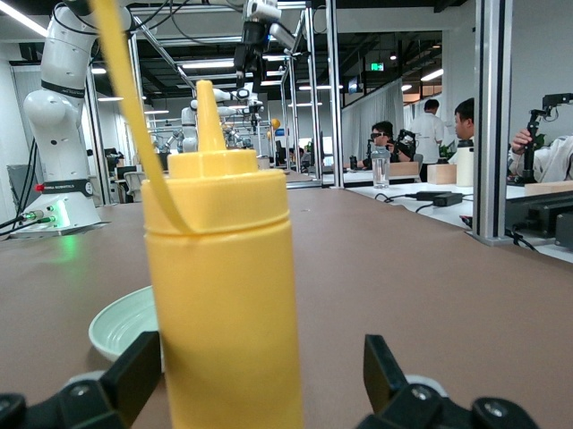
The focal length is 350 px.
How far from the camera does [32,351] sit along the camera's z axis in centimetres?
33.2

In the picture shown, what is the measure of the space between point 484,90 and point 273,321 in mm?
617

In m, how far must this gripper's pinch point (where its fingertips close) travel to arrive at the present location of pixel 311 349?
0.15

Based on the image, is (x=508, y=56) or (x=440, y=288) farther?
(x=508, y=56)

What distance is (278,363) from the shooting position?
14.1 centimetres

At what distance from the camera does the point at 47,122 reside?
36.53 inches

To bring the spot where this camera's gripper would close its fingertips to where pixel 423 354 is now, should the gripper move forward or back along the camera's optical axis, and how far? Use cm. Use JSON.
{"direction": "forward", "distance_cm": 12.2}

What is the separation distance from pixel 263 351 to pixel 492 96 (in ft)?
2.03

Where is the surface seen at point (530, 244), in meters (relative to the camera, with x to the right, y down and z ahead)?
(0.413, 0.049, 0.586)

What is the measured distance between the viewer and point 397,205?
3.573 feet

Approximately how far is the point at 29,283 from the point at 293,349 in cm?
57.5

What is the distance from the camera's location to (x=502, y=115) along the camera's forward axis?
22.87 inches

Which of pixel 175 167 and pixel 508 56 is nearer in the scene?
pixel 175 167

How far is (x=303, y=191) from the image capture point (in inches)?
66.54

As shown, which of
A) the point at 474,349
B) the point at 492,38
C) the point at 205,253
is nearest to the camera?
the point at 205,253

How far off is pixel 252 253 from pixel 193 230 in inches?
0.89

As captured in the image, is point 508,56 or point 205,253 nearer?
point 205,253

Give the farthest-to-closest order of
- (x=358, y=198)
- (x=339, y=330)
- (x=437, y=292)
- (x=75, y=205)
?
(x=358, y=198)
(x=75, y=205)
(x=437, y=292)
(x=339, y=330)

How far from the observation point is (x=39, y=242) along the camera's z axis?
0.87 meters

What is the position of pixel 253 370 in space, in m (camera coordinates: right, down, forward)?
(-0.014, 0.060, 0.135)

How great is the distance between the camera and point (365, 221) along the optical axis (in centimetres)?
87.9

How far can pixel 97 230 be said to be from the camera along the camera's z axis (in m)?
0.99

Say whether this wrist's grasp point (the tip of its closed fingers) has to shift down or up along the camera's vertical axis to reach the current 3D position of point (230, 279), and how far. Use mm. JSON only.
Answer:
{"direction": "up", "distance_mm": 37}

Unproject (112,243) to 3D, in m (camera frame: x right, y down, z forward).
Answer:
(-0.410, 0.064, 0.801)

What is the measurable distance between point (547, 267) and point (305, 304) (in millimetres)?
339

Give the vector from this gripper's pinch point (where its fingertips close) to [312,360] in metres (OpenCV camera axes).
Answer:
(0.031, 0.061, 0.125)

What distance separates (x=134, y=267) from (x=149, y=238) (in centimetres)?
51.7
